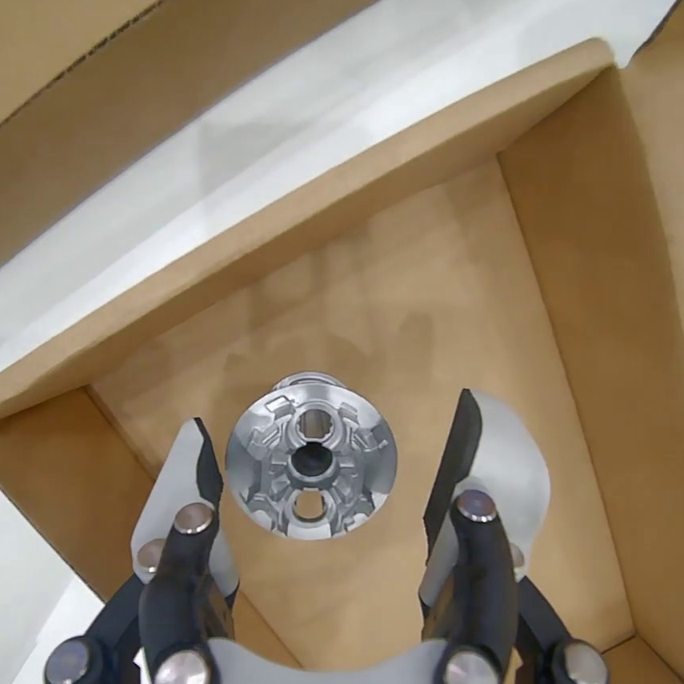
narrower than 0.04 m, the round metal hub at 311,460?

No

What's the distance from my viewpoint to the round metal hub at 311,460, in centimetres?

11.8 cm

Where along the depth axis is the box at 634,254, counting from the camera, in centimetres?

11.0 cm

